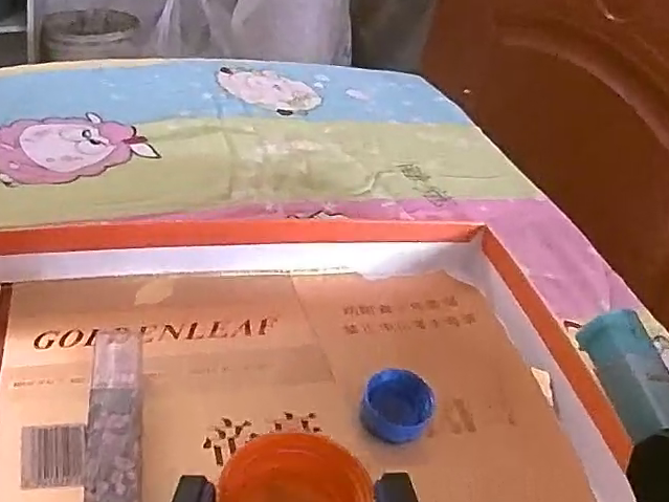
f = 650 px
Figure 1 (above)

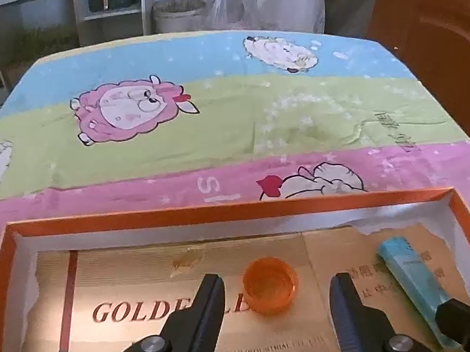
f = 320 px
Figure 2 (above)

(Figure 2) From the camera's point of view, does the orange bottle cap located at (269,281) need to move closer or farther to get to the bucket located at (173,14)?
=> Farther
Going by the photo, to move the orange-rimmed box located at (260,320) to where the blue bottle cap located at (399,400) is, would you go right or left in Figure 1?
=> Right
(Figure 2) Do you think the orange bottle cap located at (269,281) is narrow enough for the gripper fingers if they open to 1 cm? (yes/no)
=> No
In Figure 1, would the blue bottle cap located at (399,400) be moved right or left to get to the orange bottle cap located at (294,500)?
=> Left
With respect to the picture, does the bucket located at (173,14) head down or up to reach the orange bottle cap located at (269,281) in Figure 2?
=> Down
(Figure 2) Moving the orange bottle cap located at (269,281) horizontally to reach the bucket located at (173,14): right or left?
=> Left
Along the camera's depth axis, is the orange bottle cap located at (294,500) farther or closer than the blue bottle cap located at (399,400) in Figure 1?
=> Closer
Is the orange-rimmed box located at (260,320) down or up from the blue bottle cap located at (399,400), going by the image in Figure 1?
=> Up
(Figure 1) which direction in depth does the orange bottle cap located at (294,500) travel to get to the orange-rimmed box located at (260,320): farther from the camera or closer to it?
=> Farther
